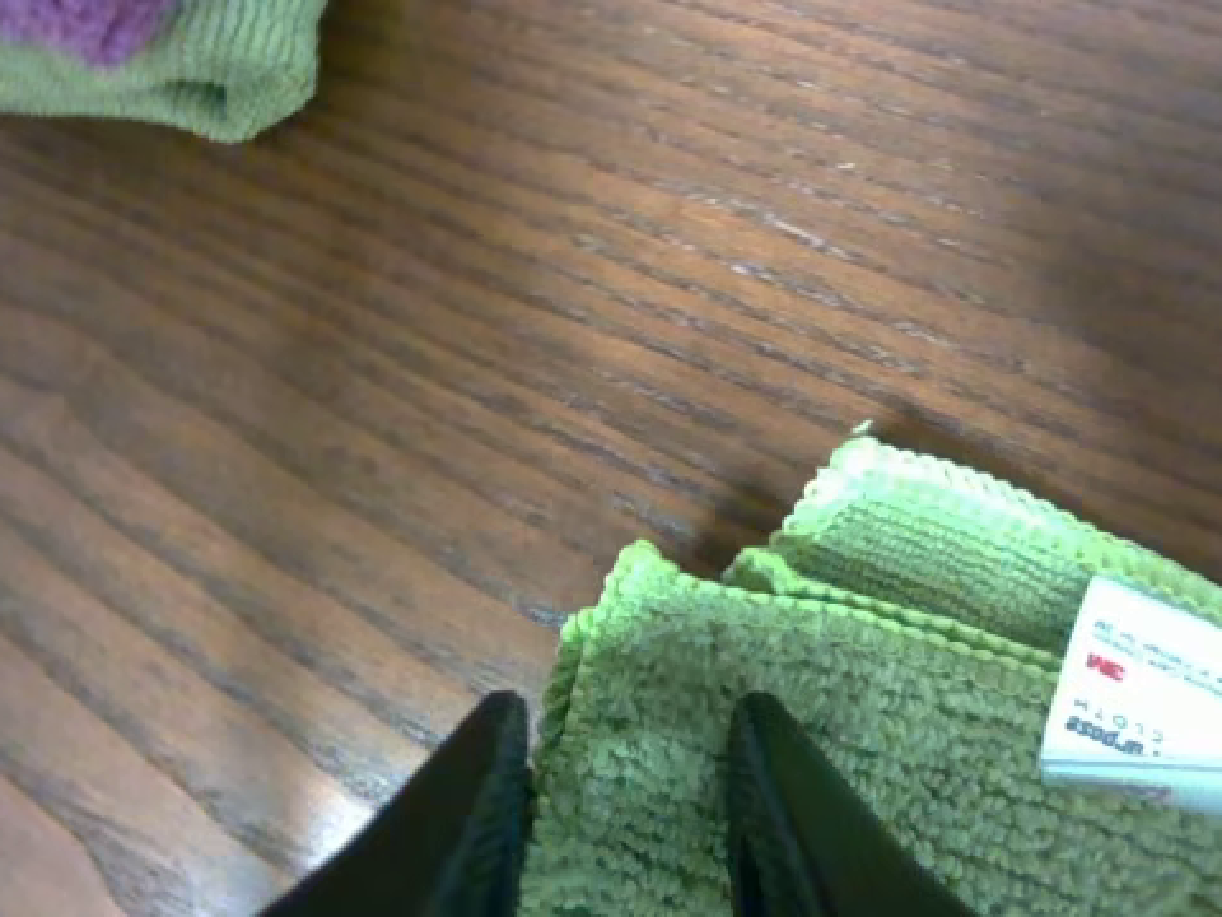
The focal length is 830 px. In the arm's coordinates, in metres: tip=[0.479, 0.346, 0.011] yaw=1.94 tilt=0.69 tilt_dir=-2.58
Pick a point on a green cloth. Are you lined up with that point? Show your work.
Green cloth: pixel (892, 620)
Where the gripper would land if lowered straight down: (627, 757)
Gap right in the picture ~ 0.032 m
Gap up in the picture ~ 0.016 m
Picture right, in the arm's axes = (cos(yaw), sin(yaw)) = (cos(1.94), sin(1.94)) = (-0.361, 0.933)
Picture up, in the arm's axes = (-sin(yaw), cos(yaw)) = (-0.933, -0.361)
Move = gap right * picture right + gap up * picture up = 0.032 * (-0.361, 0.933) + 0.016 * (-0.933, -0.361) = (-0.026, 0.024) m
New position = tip + move = (0.479, 0.346) + (-0.026, 0.024) = (0.453, 0.370) m
Distance to move = sqrt((-0.026)**2 + 0.024**2) = 0.035 m
Lined up (within 0.02 m)? 0.035 >= 0.02, so no
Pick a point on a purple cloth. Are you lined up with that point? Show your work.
Purple cloth: pixel (92, 36)
Where the gripper would land if lowered straight down: (627, 757)
Gap right in the picture ~ -0.063 m
Gap up in the picture ~ 0.084 m
Picture right, in the arm's axes = (cos(yaw), sin(yaw)) = (cos(1.94), sin(1.94)) = (-0.361, 0.933)
Picture up, in the arm's axes = (-sin(yaw), cos(yaw)) = (-0.933, -0.361)
Move = gap right * picture right + gap up * picture up = -0.063 * (-0.361, 0.933) + 0.084 * (-0.933, -0.361) = (-0.056, -0.089) m
New position = tip + move = (0.479, 0.346) + (-0.056, -0.089) = (0.423, 0.257) m
Distance to move = sqrt((-0.056)**2 + (-0.089)**2) = 0.105 m
Lined up (within 0.02 m)? 0.105 >= 0.02, so no
